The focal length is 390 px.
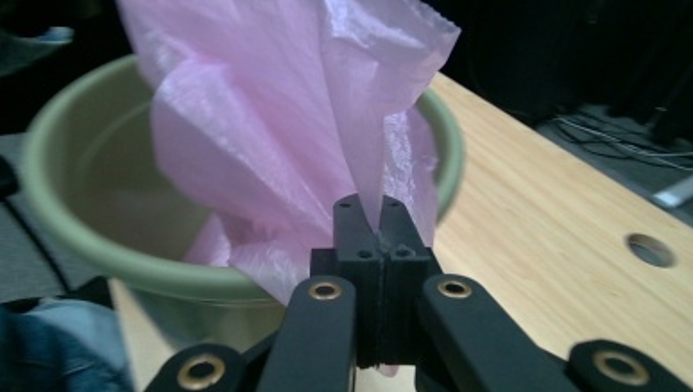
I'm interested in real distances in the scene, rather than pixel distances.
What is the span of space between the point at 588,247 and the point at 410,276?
0.440 m

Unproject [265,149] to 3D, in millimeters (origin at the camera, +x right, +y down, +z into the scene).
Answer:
(-27, -16, 130)

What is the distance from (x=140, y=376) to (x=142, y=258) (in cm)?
21.6

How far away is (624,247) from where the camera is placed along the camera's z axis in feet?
1.448

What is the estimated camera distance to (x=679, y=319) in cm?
37.8

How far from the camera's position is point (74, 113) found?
0.658 ft

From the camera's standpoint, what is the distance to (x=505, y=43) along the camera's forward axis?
1597 mm

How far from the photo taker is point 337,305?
0.066m

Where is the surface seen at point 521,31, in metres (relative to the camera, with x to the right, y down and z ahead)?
(0.687, -0.646, 1.542)

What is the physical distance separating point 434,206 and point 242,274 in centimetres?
7.4

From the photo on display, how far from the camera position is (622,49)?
1822 mm

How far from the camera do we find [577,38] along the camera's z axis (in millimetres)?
1537

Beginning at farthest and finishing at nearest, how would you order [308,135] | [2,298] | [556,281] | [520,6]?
1. [520,6]
2. [2,298]
3. [556,281]
4. [308,135]

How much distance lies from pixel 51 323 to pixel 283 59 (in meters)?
0.382

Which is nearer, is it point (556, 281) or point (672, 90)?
point (556, 281)

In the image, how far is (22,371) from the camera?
0.260 meters

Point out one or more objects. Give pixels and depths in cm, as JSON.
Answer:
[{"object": "bag", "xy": [287, 117], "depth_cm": 14.6}]
